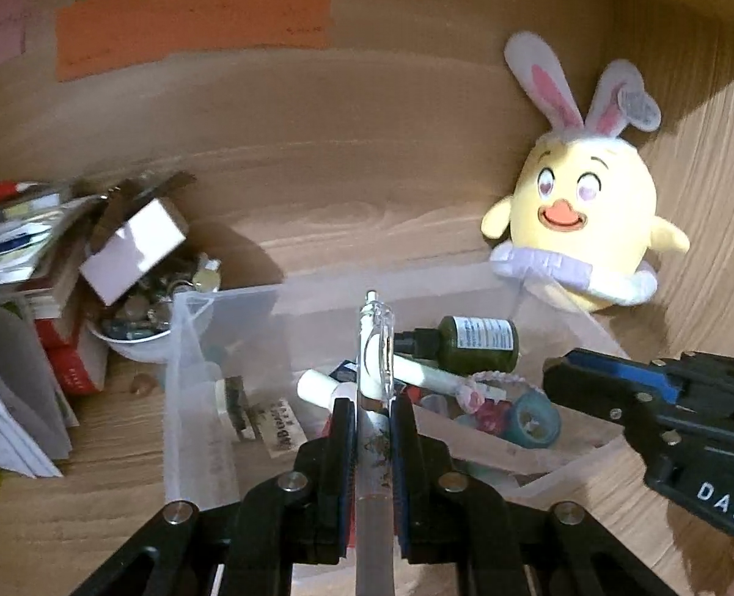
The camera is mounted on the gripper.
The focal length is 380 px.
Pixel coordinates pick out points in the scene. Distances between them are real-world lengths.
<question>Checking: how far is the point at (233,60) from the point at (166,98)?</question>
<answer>Approximately 5.6 centimeters.</answer>
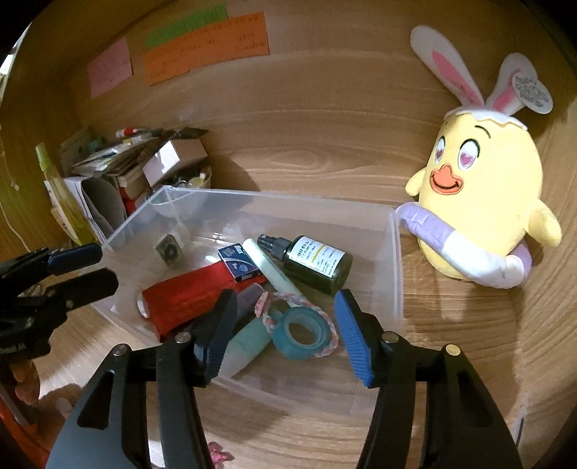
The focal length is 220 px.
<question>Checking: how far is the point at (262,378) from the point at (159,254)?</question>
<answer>Approximately 18.5 centimeters.</answer>
